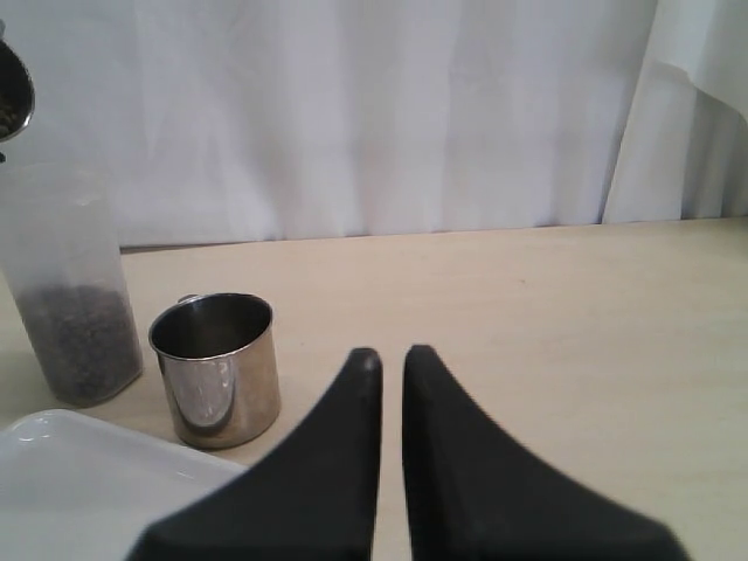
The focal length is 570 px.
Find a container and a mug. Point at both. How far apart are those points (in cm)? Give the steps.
Container: pixel (61, 265), depth ~ 39.6 cm
Mug: pixel (212, 341), depth ~ 44.1 cm
Gap across the image ~ 10.7 cm
Depth gap = 44.1 - 39.6 = 4.5 cm
Distance = sqrt(gap across the image**2 + depth gap**2) = sqrt(10.7**2 + 4.5**2) = 11.6 cm
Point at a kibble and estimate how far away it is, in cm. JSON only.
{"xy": [78, 326], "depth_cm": 41.9}
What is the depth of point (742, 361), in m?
0.485
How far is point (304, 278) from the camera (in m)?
0.629
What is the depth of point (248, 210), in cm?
70.4
